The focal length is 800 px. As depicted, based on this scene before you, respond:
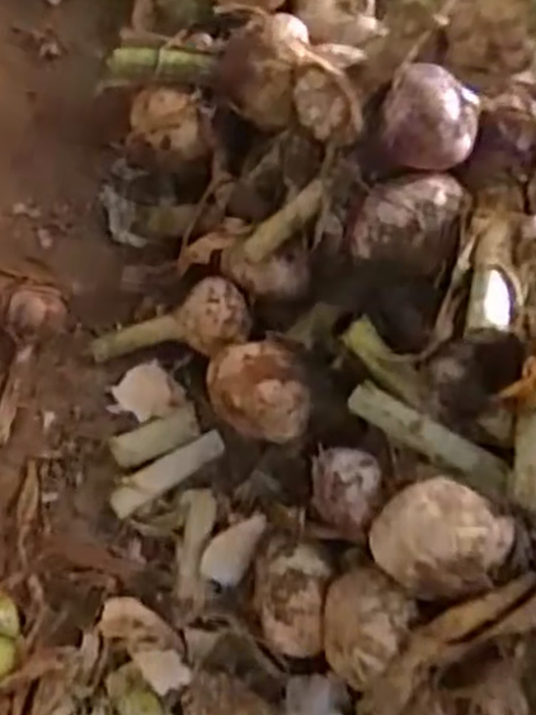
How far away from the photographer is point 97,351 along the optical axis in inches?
17.18

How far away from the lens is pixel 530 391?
337 millimetres

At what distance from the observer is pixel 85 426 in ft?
1.40

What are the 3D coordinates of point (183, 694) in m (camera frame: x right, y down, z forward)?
(-0.039, 0.147, 0.368)

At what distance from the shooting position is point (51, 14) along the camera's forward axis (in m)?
0.53

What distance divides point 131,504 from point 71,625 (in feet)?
0.20

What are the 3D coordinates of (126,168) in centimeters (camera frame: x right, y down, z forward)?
(-8.8, -11.7, 48.1)

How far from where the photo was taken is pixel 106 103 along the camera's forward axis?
50.9 cm

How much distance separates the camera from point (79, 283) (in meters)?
0.46

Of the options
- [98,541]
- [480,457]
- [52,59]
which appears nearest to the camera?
[480,457]

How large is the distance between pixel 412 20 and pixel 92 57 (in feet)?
0.85

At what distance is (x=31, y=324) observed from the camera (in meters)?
0.42

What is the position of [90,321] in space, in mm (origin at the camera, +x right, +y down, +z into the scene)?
(-100, -20, 445)

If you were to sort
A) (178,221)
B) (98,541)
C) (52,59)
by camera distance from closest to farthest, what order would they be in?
(98,541), (178,221), (52,59)

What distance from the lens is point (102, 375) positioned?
0.44m

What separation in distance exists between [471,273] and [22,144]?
299 mm

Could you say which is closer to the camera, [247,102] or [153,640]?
[153,640]

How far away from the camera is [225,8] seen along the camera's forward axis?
43.0cm

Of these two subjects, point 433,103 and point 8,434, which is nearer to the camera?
point 433,103

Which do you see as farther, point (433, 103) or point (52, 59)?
point (52, 59)

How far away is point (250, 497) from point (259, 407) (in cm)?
5.7
